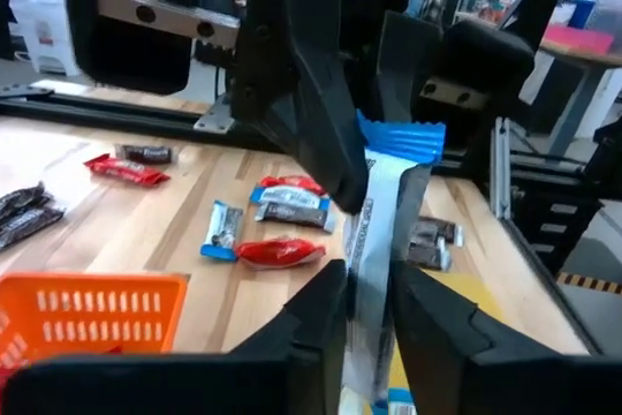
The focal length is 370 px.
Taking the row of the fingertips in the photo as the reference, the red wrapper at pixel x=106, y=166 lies above it.
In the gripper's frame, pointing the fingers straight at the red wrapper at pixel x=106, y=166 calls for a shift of 28.8 centimeters left and 4.6 centimeters down.
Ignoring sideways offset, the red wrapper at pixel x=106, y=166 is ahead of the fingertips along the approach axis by 34.0 centimeters.
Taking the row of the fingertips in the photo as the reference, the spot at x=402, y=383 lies below it.
